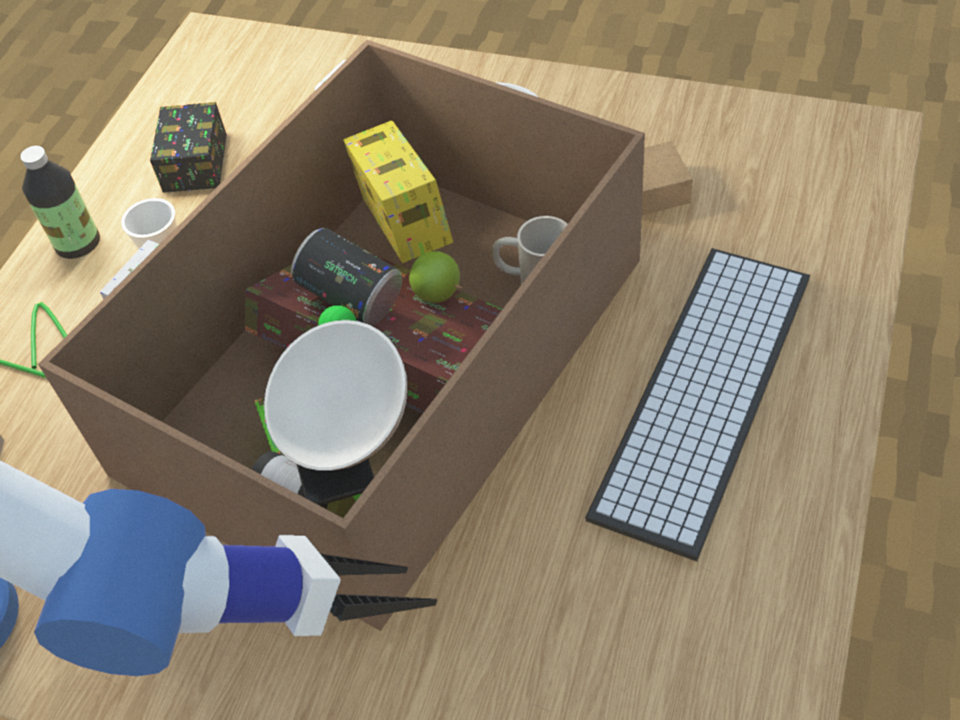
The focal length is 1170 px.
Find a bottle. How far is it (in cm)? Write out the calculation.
Location: (58, 205)
Edge pixels: (29, 147), (83, 255)
Size in the image = √((83 − 29)² + (255 − 147)²) = 121 px
Real size ≈ 16.9 cm
Distance = focal length × real size / size in the image = 1170 × 16.9 / 121 = 163.4 cm
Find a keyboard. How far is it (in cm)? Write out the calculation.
Location: (699, 405)
Edge pixels: (650, 379), (753, 420)
Size in the image = √((753 − 650)² + (420 − 379)²) = 111 px
Real size ≈ 12.9 cm
Distance = focal length × real size / size in the image = 1170 × 12.9 / 111 = 136.0 cm
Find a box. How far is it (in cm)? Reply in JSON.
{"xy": [399, 191], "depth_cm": 135.0}
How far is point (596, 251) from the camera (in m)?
1.378
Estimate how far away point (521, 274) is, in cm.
148.7
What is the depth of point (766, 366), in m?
1.401
